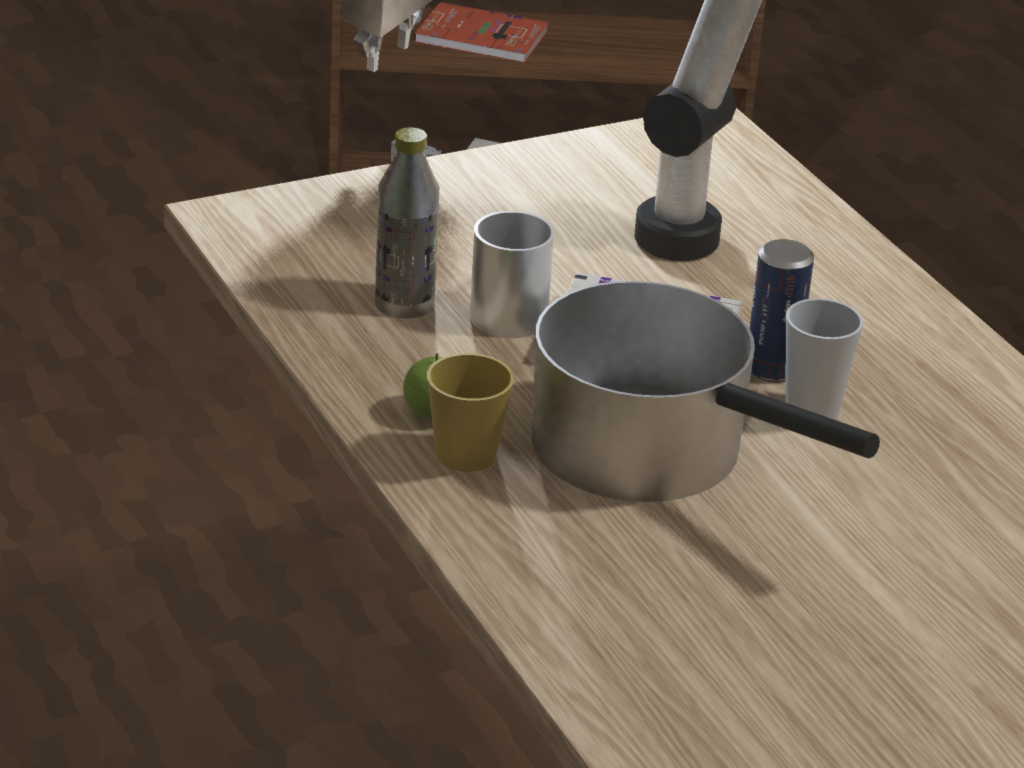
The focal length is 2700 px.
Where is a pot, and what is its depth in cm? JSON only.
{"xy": [656, 361], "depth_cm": 258.5}
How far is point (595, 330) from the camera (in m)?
2.561
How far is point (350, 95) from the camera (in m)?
4.884
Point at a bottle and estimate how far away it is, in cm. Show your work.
Location: (407, 230)
Opposite edges: (403, 317), (411, 128)
Size in pixels = sqrt((411 - 403)^2 + (317 - 128)^2) = 189 px
True size ≈ 19.5 cm
Depth = focal length * true size / size in pixels = 2700 * 19.5 / 189 = 278.6 cm
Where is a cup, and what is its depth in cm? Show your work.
Location: (820, 353)
Opposite edges: (786, 346), (851, 364)
Size in pixels = sqrt((851 - 786)^2 + (364 - 346)^2) = 67 px
True size ≈ 6.2 cm
Depth = focal length * true size / size in pixels = 2700 * 6.2 / 67 = 249.9 cm
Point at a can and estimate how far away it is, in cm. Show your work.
Location: (774, 302)
Opposite edges: (770, 381), (788, 239)
Size in pixels = sqrt((788 - 770)^2 + (381 - 239)^2) = 143 px
True size ≈ 14.1 cm
Depth = focal length * true size / size in pixels = 2700 * 14.1 / 143 = 266.2 cm
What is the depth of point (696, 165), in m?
2.770
